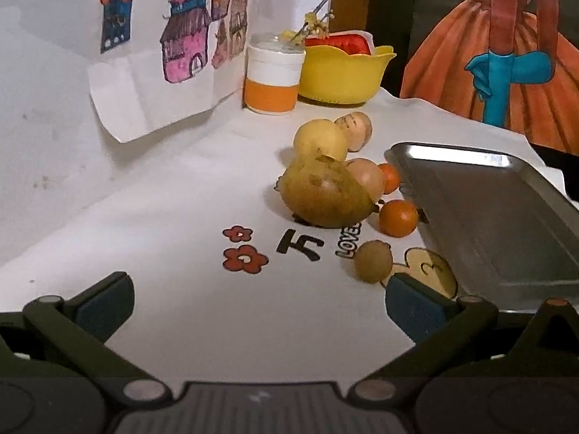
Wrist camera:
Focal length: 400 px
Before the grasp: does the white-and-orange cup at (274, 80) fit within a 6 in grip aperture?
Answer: yes
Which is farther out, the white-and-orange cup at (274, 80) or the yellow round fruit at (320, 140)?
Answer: the white-and-orange cup
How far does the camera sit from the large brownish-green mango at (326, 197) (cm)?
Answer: 28.8 cm
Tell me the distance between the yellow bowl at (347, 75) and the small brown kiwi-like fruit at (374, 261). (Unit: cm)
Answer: 40.5 cm
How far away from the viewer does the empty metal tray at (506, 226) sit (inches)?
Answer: 13.0 in
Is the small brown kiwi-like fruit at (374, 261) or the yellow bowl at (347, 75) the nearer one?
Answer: the small brown kiwi-like fruit
